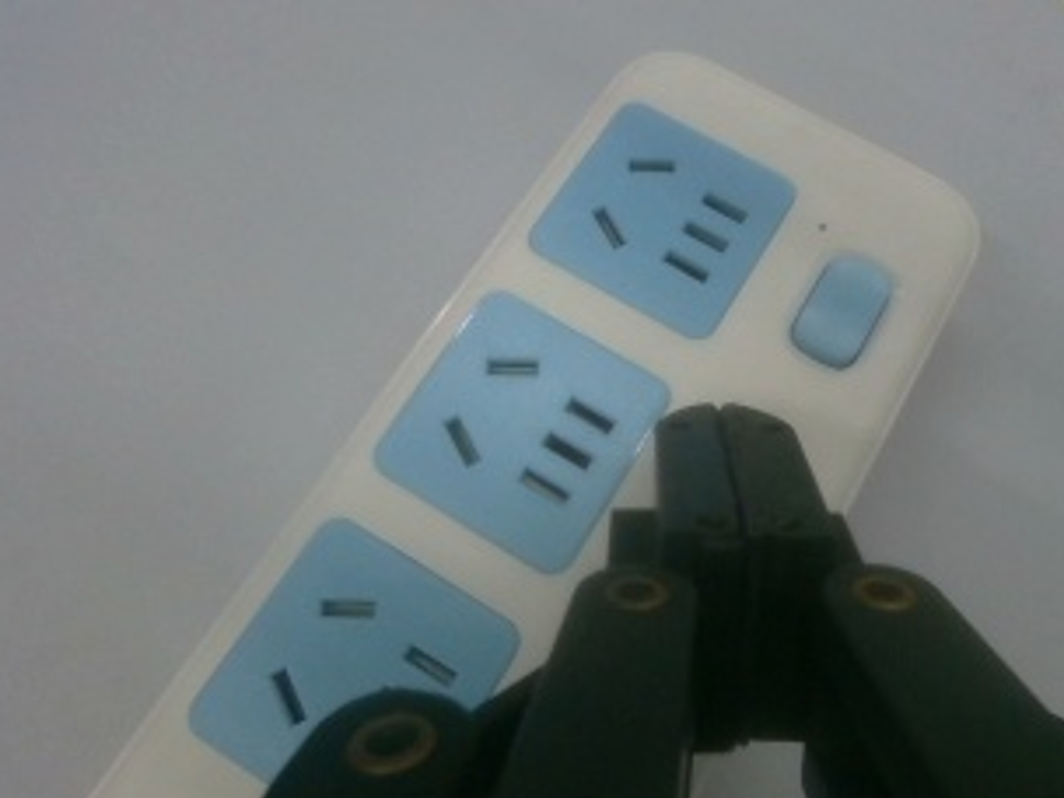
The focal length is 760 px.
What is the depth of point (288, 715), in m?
0.105
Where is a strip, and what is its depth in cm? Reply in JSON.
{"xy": [607, 425], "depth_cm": 11.8}
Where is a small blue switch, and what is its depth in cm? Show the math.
Pixel: (841, 309)
Edges: (809, 291), (874, 327)
Span in pixels = sqrt((874 - 809)^2 + (327 - 291)^2) = 74 px
Physical span: about 1.2 cm
Depth = focal length * physical span / span in pixels = 760 * 1.2 / 74 = 12.3 cm
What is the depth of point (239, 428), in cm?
14.7
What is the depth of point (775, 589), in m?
0.077
